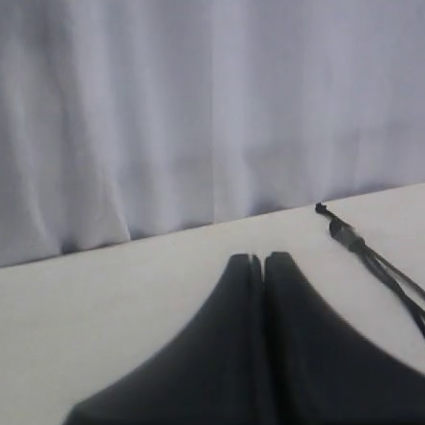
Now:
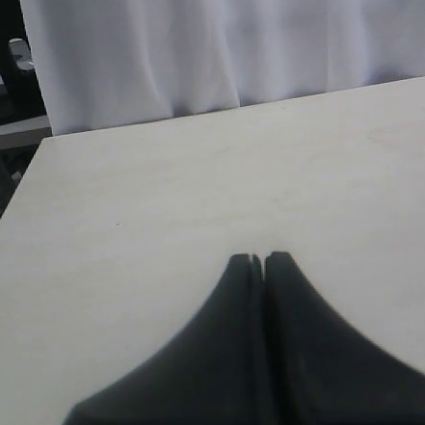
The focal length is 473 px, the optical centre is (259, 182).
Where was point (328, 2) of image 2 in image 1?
[212, 150]
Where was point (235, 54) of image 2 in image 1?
[126, 194]
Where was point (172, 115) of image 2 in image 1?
[61, 252]
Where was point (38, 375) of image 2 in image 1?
out of view
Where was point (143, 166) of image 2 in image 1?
[28, 320]
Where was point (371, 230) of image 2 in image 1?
hidden
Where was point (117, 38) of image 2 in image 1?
[3, 187]
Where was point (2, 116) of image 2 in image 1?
out of view
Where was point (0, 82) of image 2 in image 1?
out of view
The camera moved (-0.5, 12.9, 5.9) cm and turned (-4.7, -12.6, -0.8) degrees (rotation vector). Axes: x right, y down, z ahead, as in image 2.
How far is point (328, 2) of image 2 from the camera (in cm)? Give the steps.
Match in image 1: (212, 150)
Lens distortion: small
With the camera's turn undone = (212, 150) rotated by (4.7, 12.6, 0.8) degrees = (317, 111)
Disparity in y = 111 - 2 = 109 px
Pixels from centre = 111 - 182 = -71 px
Depth = (focal length * move down - pixels from centre * move ahead) / disparity = (473 * 12.9 - (-71) * 5.9) / 109 = (6101.7 - (-418.9)) / 109 = 6520.6 / 109 = 59.8 cm
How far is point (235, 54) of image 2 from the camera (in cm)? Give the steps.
Match in image 1: (126, 194)
Lens distortion: small
With the camera's turn undone = (126, 194) rotated by (4.7, 12.6, 0.8) degrees = (233, 154)
Disparity in y = 154 - 54 = 100 px
Pixels from centre = 154 - 182 = -28 px
Depth = (focal length * move down - pixels from centre * move ahead) / disparity = (473 * 12.9 - (-28) * 5.9) / 100 = (6101.7 - (-165.2)) / 100 = 6266.9 / 100 = 62.7 cm
